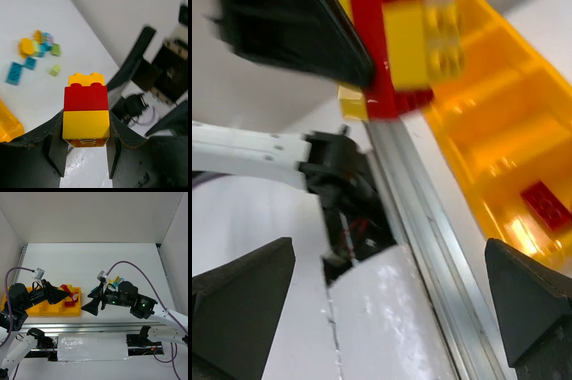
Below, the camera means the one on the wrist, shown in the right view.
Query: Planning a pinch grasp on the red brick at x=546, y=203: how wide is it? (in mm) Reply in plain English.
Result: Width-wise, the red brick at x=546, y=203 comes in at 31 mm.
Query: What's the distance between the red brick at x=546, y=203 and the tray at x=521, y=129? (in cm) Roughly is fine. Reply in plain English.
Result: The tray at x=521, y=129 lies at a distance from the red brick at x=546, y=203 of about 14 cm.
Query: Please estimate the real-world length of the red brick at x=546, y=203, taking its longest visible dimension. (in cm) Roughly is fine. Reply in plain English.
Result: The length of the red brick at x=546, y=203 is about 7 cm.
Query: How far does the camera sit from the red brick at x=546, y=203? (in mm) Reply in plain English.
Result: Measured from the camera, the red brick at x=546, y=203 is 417 mm away.
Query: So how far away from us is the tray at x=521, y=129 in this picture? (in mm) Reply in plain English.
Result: The camera is separated from the tray at x=521, y=129 by 501 mm.
